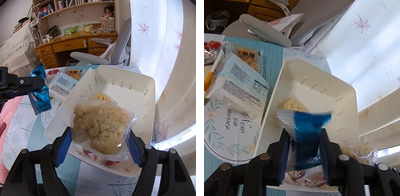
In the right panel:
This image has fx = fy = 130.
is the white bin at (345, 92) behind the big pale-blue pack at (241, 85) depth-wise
Yep.
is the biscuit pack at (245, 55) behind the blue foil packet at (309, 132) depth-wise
Yep.
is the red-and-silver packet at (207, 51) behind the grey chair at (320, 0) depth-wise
Nope.
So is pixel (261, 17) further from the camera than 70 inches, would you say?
Nope.
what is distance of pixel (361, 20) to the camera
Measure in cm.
35.9
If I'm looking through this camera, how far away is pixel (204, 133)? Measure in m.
0.232
